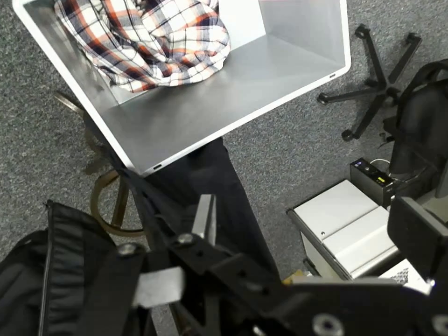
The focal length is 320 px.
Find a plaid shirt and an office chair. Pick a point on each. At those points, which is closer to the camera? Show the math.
Plaid shirt: pixel (173, 42), depth ≈ 85.3 cm
Office chair: pixel (439, 108), depth ≈ 138.3 cm
Comparison: 85.3 < 138.3
Closer to the camera: plaid shirt
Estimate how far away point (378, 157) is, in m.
2.285
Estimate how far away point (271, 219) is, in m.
2.159
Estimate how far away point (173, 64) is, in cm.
87.9
